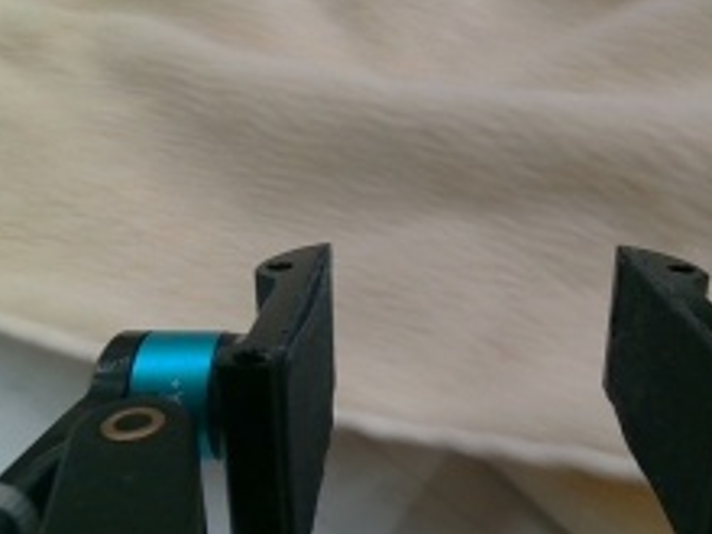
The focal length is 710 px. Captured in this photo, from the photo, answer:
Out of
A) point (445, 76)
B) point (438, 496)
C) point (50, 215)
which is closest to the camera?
point (438, 496)

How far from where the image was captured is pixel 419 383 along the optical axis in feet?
0.539

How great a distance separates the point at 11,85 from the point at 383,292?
13.0cm

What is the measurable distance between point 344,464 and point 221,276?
5.7cm

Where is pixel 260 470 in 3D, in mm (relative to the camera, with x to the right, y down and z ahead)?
(-10, 21, 75)

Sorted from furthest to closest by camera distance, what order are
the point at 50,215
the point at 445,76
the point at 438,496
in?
the point at 445,76 > the point at 50,215 > the point at 438,496

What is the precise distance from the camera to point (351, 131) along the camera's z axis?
7.75 inches

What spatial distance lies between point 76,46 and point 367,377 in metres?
0.144

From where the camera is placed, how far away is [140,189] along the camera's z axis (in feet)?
0.643

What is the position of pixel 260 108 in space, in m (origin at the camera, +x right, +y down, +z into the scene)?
(-0.028, -0.046, 0.209)

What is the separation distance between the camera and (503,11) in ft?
0.825

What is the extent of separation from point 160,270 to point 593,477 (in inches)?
4.54

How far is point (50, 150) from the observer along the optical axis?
20.1 centimetres

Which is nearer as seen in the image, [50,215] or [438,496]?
[438,496]

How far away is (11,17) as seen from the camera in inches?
9.09

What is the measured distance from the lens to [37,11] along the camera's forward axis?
234 mm

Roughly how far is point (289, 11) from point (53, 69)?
7.8cm

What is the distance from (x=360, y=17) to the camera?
245mm

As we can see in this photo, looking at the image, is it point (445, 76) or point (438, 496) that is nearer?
point (438, 496)

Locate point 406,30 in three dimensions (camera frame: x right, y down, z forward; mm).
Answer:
(18, -82, 242)

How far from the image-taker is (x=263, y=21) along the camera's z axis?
23.9cm
